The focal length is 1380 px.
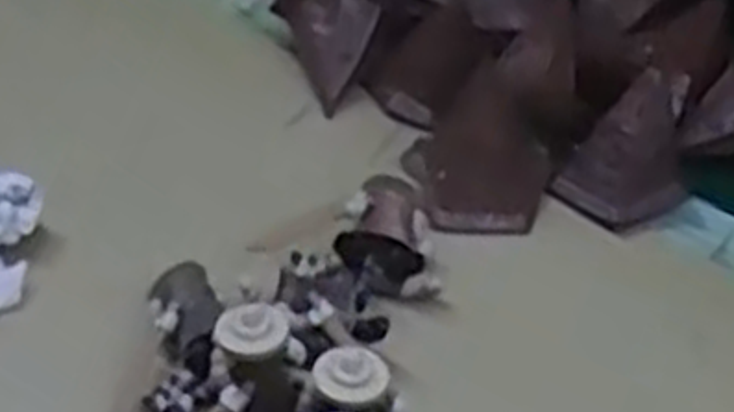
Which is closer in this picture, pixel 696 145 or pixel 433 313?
pixel 433 313

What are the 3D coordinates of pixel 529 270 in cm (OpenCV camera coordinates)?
(7.2, 2.9, 61.2)

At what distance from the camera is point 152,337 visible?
0.548m

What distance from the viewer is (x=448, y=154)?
0.631m

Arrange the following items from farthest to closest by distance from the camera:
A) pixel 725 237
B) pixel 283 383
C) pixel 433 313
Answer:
pixel 725 237 → pixel 433 313 → pixel 283 383

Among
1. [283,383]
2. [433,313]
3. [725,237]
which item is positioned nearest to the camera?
[283,383]

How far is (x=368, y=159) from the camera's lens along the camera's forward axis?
0.660 metres

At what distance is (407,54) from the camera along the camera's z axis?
0.684m

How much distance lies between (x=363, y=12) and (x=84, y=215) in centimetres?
17.5

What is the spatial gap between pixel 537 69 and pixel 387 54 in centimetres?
8.1

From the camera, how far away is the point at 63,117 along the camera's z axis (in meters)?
0.638

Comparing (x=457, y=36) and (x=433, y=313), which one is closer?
(x=433, y=313)

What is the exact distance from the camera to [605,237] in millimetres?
632

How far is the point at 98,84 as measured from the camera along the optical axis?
662 mm

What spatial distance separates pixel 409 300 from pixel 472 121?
97mm

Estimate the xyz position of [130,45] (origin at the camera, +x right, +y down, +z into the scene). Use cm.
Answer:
(-11.9, -8.1, 68.9)

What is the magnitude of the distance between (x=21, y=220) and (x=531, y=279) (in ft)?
0.734

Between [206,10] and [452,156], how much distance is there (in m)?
0.175

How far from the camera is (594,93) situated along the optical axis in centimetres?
65.0

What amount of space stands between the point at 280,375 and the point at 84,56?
23.4 centimetres

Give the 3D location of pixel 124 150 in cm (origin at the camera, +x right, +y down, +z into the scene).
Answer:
(-11.3, -2.6, 63.9)

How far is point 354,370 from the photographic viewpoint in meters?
0.501

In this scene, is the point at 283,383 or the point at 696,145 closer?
the point at 283,383
